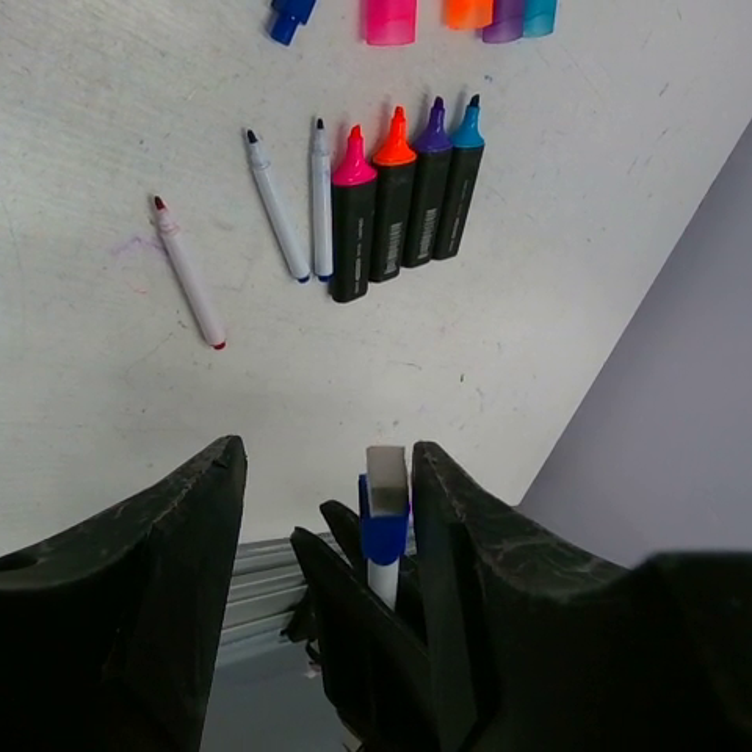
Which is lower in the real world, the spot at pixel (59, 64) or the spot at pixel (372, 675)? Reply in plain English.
The one that's lower is the spot at pixel (59, 64).
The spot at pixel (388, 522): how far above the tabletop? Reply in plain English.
Measured up from the tabletop, the spot at pixel (388, 522) is at 18.8 cm.
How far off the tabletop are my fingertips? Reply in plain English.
To bring its tips level with the tabletop, the hand must descend 16.8 cm.
